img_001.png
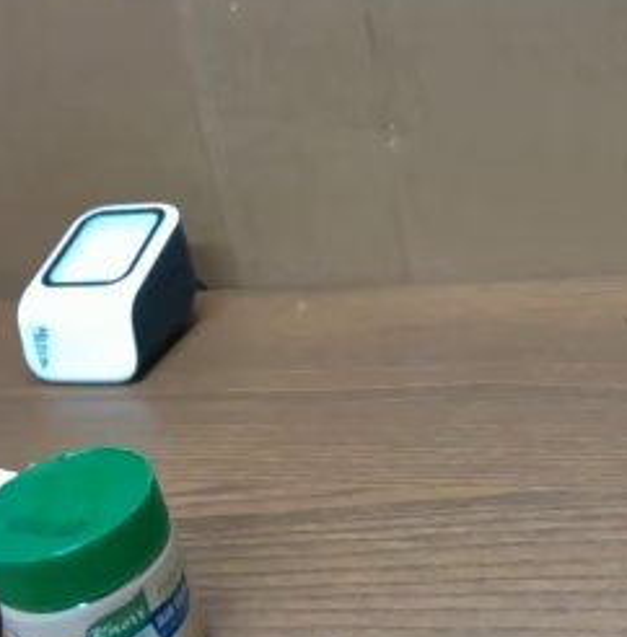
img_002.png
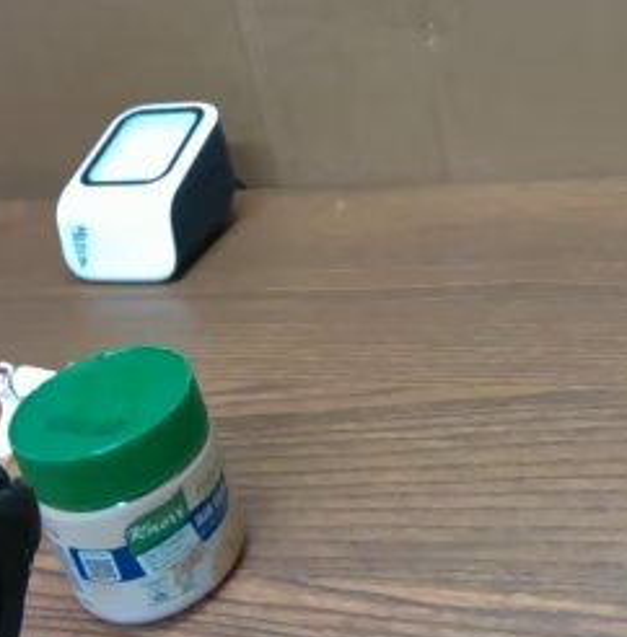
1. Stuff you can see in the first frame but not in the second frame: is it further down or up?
up
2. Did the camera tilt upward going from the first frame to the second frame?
no
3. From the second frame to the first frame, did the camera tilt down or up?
up
